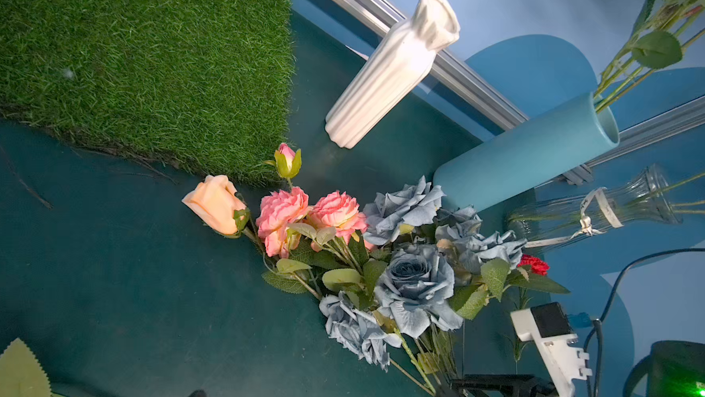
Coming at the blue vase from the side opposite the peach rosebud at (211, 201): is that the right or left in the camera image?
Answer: right
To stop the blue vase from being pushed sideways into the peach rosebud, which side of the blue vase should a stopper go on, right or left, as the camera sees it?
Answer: left
